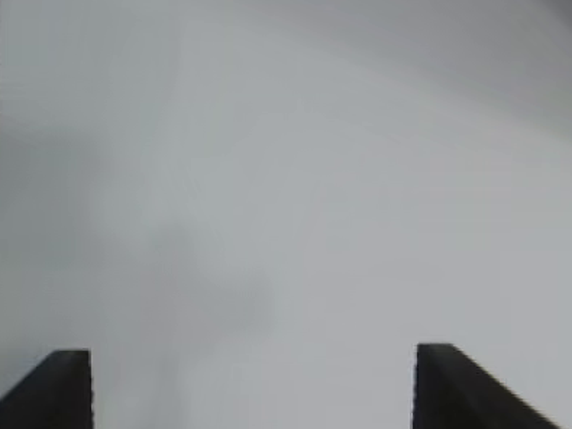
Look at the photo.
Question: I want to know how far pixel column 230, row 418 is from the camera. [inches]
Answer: 12.6 inches

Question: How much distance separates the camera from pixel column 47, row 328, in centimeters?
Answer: 33.5 centimeters

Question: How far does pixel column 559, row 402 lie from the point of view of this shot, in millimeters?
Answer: 331 millimeters

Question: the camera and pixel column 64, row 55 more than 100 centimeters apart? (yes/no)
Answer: no

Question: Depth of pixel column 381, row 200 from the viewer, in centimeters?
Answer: 39.2 centimeters

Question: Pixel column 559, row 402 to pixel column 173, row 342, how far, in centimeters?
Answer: 17.1 centimeters

